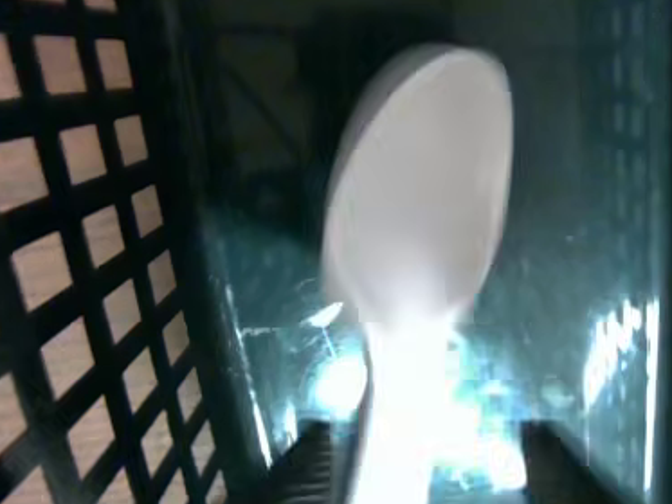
Q1. Camera-to-spot at <265, 256> range? A rough figure will do.
A1. 13 cm

Q2. how much further back is the spot at <262, 458> compared to the spot at <572, 125>
A rough figure will do.
A2. 3 cm

Q3. Check the photo: how much farther is the spot at <281, 303> than the spot at <355, 38>? A rough figure will do.
A3. 2 cm

Q4. What's the distance to the spot at <640, 85> from the camera position? A rough figure will do.
A4. 12 cm

